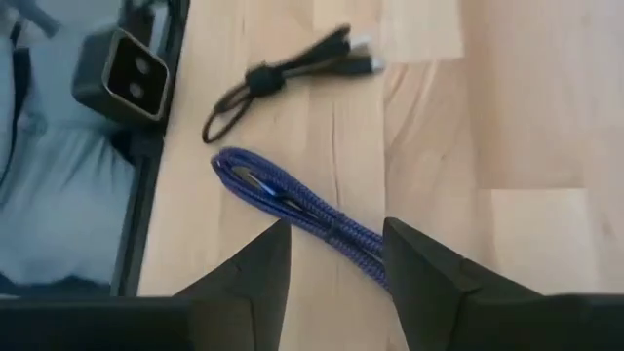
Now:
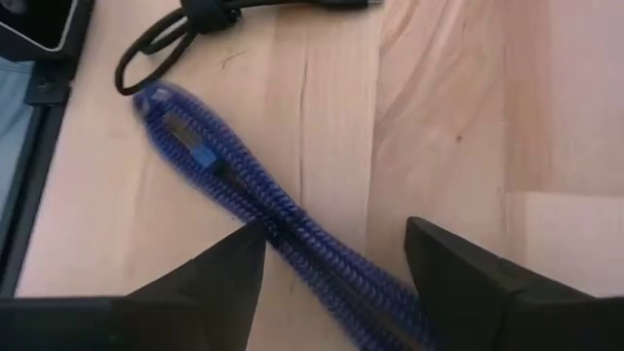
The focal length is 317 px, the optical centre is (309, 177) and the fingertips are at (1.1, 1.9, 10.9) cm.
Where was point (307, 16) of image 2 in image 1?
[331, 80]
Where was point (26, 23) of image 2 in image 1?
[143, 101]
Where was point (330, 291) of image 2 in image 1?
[367, 263]
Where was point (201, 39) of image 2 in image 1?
[257, 100]
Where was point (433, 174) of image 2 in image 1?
[428, 182]
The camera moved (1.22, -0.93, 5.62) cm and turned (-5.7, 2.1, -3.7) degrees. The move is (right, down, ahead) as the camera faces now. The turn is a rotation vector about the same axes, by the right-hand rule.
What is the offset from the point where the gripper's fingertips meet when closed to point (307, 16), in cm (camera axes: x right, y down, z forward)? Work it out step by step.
Match in image 1: (331, 80)
Lens distortion: small
Corrected for the turn = (331, 80) rotated by (5.7, -2.1, 3.7) degrees = (327, 46)
Shift in y = 46 − 16 = 30 px
Pixels from centre = 46 − 177 = -131 px
Depth = (focal length × move down − pixels from centre × move ahead) / shift = (317 × (-0.93) − (-131) × 5.62) / 30 = (-294.81 − (-736.22)) / 30 = 441.41 / 30 = 14.7 cm
Right of the camera = (x − centre x) × depth / focal length = (307 − 309) × 14.7 / 317 = -0.1 cm
Down from the camera = (y − centre y) × depth / focal length = (16 − 177) × 14.7 / 317 = -7.5 cm
Offset = (right, down, depth) − fingertips = (-0.1, -7.5, 14.7) − (1.1, 1.9, 10.9) = (-1.2, -9.4, 3.8) cm
Is that point where the fingertips would close? no
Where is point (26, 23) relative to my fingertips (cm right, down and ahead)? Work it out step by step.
Match in image 1: (143, 101)
Lens distortion: small
Corrected for the turn = (143, 101) rotated by (5.7, -2.1, 3.7) degrees = (129, 53)
Shift in x = 129 − 26 = 103 px
Pixels from centre = 129 − 309 = -180 px
Depth = (focal length × move right − pixels from centre × move ahead) / shift = (317 × 1.22 − (-180) × 5.62) / 103 = (386.74 − (-1011.6)) / 103 = 1398.34 / 103 = 13.6 cm
Right of the camera = (x − centre x) × depth / focal length = (26 − 309) × 13.6 / 317 = -12.1 cm
Down from the camera = (y − centre y) × depth / focal length = (23 − 177) × 13.6 / 317 = -6.6 cm
Offset = (right, down, depth) − fingertips = (-12.1, -6.6, 13.6) − (1.1, 1.9, 10.9) = (-13.2, -8.5, 2.7) cm
Is that point where the fingertips would close? no
